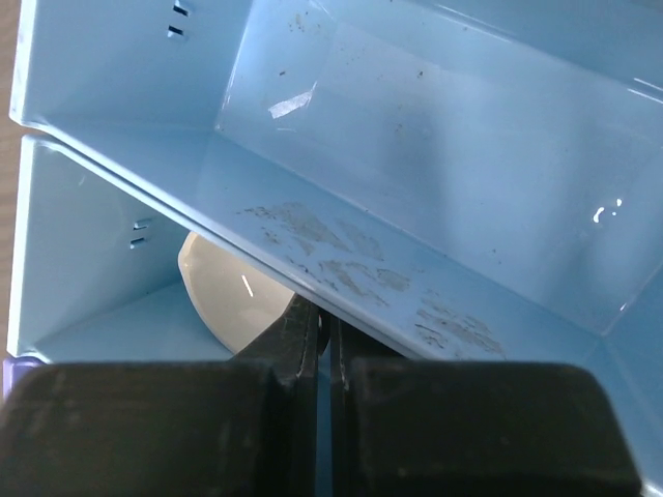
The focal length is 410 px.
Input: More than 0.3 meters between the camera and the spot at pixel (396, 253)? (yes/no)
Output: No
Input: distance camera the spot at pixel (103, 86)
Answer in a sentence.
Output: It's 0.124 meters away.
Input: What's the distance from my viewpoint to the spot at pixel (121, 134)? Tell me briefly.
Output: 0.127 meters, roughly.
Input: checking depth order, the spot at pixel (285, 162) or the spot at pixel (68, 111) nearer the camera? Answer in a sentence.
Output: The spot at pixel (68, 111) is closer to the camera.
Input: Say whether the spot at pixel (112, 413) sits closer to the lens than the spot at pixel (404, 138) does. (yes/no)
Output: Yes
